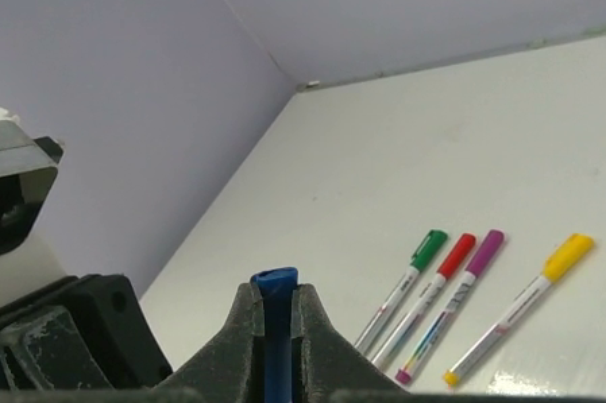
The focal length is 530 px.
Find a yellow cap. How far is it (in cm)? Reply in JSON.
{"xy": [570, 252], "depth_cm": 36.3}
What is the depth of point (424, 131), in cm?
58.1
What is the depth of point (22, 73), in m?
0.673
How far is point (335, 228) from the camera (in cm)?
57.1
